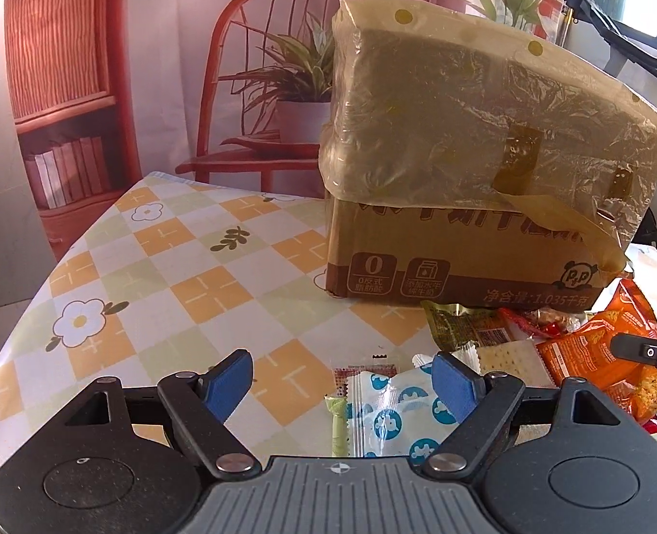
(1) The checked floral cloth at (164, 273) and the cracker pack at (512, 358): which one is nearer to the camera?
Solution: The cracker pack
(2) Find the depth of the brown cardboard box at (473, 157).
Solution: 21.9 cm
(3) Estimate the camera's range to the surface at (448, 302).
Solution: 30.5 cm
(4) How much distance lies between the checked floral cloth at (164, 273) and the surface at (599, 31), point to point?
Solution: 117.7 cm
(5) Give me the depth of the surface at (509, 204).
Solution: 23.6 cm
